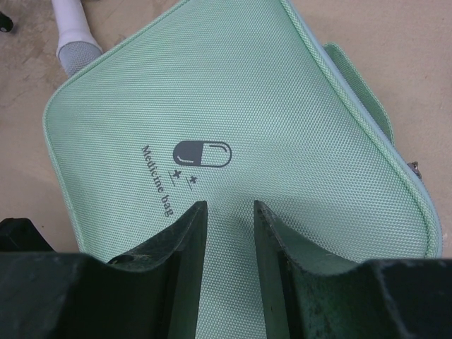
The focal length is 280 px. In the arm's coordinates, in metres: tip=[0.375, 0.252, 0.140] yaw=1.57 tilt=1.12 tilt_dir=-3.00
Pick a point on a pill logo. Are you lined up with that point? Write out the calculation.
Pill logo: pixel (188, 153)
Where the gripper would land if it went straight down: (237, 210)
Gap right in the picture ≈ -0.032 m
Gap up in the picture ≈ 0.037 m
Picture right, in the arm's axes = (cos(yaw), sin(yaw)) = (cos(1.57), sin(1.57)) = (0.001, 1.000)
Picture up, in the arm's axes = (-sin(yaw), cos(yaw)) = (-1.000, 0.001)
Move = gap right · picture right + gap up · picture up = -0.032 · (0.001, 1.000) + 0.037 · (-1.000, 0.001) = (-0.037, -0.032) m
New position = tip + move = (0.375, 0.252) + (-0.037, -0.032) = (0.338, 0.220) m
Distance to move = √((-0.037)² + (-0.032)²) = 0.049 m
Lined up (within 0.02 m)? 0.049 ≥ 0.02, so no
